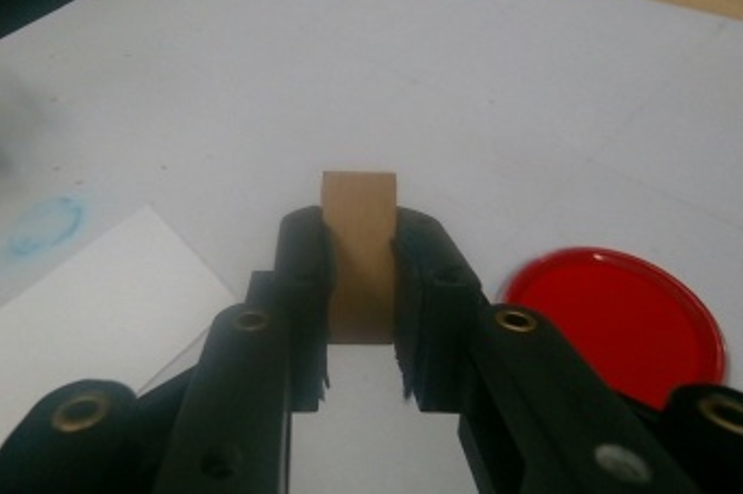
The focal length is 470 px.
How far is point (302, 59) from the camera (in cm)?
35.0
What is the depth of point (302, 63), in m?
0.347
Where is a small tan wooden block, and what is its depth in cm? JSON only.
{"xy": [358, 193], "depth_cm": 10.1}
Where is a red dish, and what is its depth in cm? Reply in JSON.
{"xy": [629, 315], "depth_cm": 18.4}
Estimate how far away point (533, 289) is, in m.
0.196
